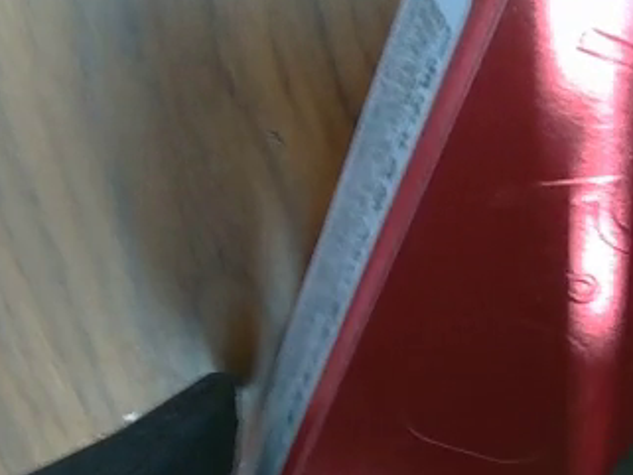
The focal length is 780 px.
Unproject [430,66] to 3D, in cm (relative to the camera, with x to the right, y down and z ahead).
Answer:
(1.3, -1.9, 8.6)

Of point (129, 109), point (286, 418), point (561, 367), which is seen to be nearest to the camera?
point (561, 367)

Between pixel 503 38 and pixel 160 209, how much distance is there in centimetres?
8.1

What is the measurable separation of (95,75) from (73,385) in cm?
6.4

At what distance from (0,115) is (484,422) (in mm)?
93

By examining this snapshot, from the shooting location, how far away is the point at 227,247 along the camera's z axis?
0.463 feet

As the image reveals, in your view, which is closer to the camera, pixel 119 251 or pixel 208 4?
pixel 208 4

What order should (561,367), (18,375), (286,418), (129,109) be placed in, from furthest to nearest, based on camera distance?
(18,375)
(129,109)
(286,418)
(561,367)

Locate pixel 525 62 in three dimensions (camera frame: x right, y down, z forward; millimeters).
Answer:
(20, -17, 74)

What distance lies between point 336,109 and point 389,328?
1.97 inches

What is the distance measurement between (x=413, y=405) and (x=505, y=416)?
0.038 feet

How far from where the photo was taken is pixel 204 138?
132 mm

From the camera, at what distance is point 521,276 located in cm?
8.3

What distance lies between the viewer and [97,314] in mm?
151

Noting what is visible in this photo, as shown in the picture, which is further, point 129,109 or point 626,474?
point 129,109

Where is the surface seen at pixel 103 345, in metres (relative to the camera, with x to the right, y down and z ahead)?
(-0.041, 0.021, 0.154)

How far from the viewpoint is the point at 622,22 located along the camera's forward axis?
0.233ft

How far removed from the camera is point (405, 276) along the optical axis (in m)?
0.085

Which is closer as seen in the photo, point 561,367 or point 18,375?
point 561,367

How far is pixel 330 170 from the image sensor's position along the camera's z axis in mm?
132

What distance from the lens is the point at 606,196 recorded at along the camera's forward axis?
7.8 cm

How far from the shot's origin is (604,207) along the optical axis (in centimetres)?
7.9
